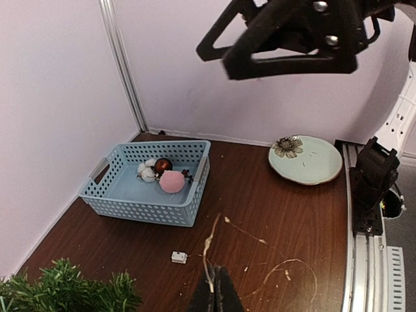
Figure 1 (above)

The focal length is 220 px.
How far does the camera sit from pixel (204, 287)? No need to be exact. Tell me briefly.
Maybe 7 cm.
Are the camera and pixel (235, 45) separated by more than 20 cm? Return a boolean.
false
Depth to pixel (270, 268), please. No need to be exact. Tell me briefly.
About 35 cm from the camera.
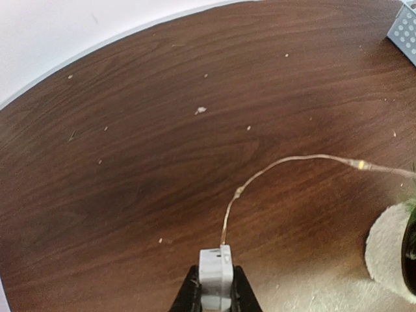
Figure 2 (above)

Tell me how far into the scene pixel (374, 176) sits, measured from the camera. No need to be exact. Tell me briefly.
Roughly 21 cm from the viewpoint.
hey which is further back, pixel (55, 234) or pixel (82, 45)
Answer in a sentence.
Pixel (82, 45) lies farther out.
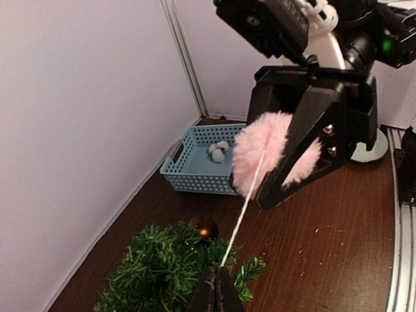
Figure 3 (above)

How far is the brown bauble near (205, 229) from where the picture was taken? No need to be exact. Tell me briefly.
Around 29 cm.
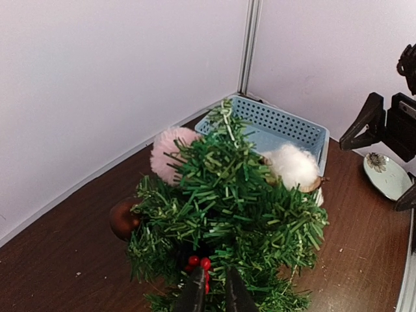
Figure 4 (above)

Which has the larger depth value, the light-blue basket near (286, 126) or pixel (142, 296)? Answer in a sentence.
The light-blue basket near (286, 126) is the farther one.
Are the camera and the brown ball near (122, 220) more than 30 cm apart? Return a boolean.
false
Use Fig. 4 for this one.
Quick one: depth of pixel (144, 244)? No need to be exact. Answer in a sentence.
The camera is 15 cm from pixel (144, 244).
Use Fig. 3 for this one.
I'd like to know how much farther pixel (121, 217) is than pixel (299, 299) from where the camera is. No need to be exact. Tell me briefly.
About 27 cm further away.
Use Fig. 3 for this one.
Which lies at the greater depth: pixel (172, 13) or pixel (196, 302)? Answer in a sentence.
Pixel (172, 13) is farther.
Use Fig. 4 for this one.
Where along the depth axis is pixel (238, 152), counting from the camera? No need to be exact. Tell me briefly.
About 13 cm from the camera.
